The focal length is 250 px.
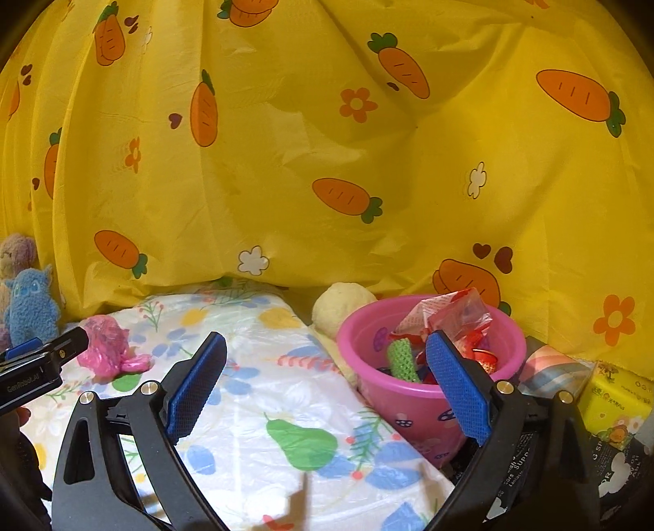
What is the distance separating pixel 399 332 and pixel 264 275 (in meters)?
0.298

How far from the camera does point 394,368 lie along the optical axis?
0.295m

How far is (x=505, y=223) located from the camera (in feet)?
1.127

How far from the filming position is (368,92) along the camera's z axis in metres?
0.430

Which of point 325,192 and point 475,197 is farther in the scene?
point 325,192

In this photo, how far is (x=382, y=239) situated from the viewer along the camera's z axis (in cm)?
60.1

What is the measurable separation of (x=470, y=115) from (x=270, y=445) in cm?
59.0

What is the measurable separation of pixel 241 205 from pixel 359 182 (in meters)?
0.263

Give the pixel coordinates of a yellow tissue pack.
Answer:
(617,404)

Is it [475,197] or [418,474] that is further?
[475,197]

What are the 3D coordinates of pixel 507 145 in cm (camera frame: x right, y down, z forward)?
(30.2, -20.2, 29.9)

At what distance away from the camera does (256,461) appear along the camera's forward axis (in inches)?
7.33

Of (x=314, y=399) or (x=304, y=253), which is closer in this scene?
(x=314, y=399)

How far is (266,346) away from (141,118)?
20.17 inches

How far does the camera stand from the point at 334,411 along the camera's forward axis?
254 mm

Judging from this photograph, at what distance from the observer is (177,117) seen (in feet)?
1.090

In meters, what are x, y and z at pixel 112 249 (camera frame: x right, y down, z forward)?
(-0.502, -0.043, 0.440)

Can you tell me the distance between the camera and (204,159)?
1.224 ft
